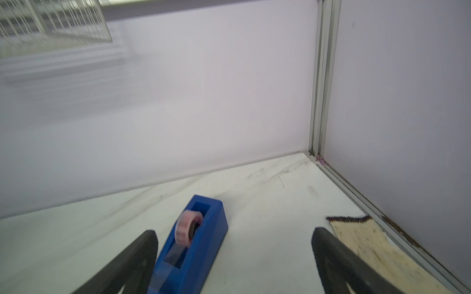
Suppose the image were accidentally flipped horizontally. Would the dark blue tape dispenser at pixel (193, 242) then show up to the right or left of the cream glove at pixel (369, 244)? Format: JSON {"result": "right"}
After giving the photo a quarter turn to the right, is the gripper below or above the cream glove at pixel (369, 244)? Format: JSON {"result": "above"}
